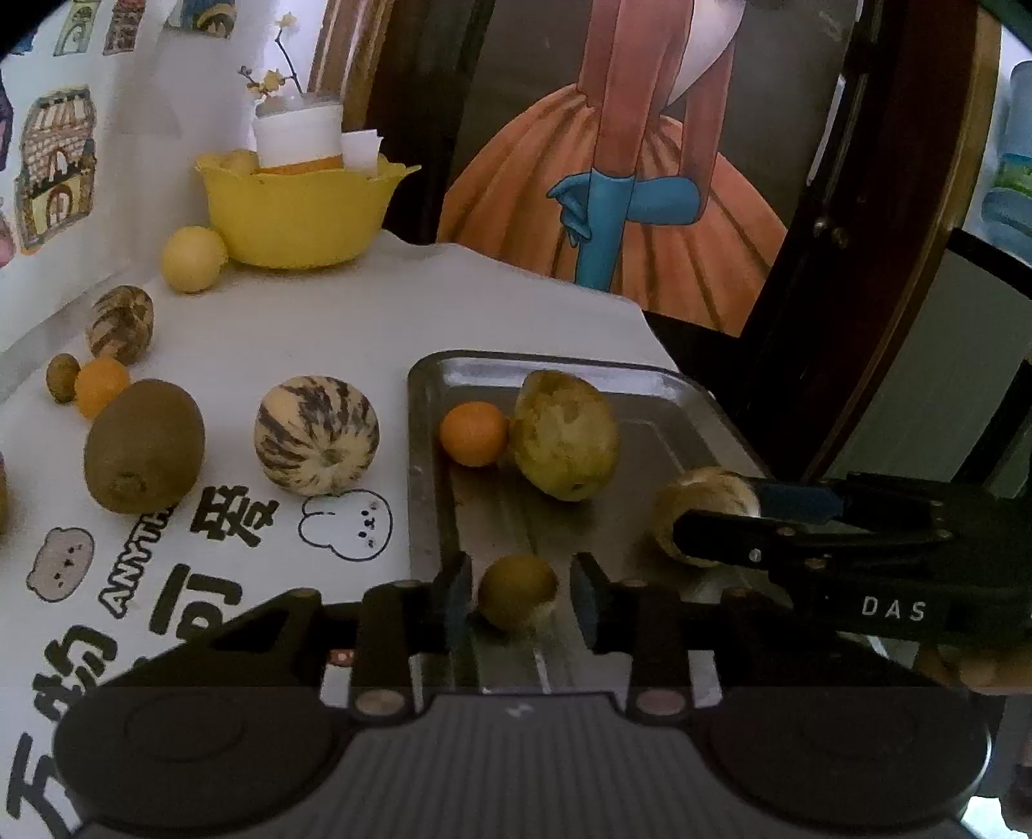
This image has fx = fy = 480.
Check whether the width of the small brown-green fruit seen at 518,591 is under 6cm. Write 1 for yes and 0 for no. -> 1
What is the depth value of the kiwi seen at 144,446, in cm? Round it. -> Around 14cm
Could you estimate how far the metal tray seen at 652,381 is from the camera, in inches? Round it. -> Around 13in
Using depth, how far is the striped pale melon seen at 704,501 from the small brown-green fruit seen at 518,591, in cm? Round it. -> Around 9cm
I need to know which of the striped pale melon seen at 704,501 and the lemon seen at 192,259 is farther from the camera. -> The lemon
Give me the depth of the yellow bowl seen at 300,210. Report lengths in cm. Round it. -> Around 32cm
